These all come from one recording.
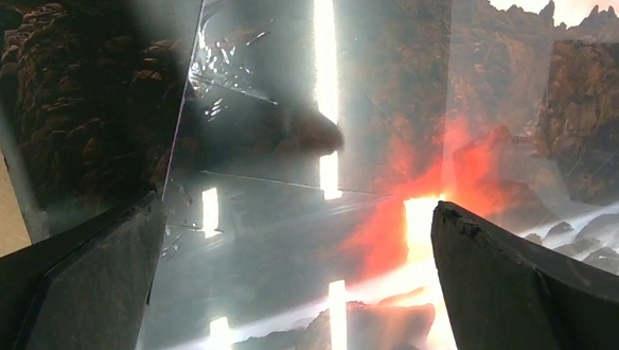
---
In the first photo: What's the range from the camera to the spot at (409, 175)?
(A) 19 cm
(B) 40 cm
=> (A)
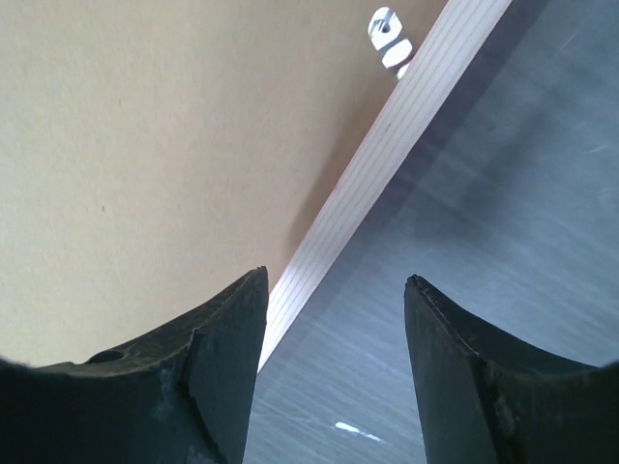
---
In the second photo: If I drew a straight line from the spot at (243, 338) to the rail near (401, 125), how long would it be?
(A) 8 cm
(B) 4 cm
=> (A)
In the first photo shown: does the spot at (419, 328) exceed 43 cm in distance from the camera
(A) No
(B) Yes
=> (A)
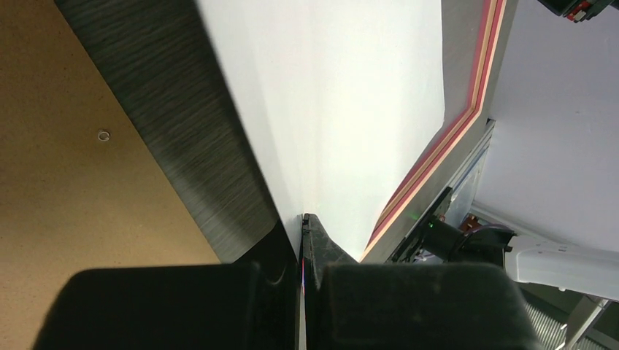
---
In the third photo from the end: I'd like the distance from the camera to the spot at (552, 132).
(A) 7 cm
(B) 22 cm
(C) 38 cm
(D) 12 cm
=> (B)
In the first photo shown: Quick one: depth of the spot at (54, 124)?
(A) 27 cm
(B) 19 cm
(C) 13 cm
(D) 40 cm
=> (C)
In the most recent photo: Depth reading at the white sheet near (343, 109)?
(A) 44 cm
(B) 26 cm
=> (B)
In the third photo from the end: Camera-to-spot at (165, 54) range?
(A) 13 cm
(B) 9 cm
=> (A)
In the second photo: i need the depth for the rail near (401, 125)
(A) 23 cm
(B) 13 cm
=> (B)
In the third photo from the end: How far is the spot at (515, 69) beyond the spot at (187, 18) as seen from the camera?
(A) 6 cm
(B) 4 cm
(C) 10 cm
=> (A)
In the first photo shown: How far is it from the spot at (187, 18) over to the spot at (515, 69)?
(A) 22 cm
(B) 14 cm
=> (B)
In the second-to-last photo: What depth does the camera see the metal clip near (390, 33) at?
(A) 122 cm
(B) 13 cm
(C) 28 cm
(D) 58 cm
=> (B)
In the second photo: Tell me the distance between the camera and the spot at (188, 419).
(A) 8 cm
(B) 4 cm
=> (A)
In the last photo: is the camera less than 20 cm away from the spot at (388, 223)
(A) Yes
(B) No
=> (B)
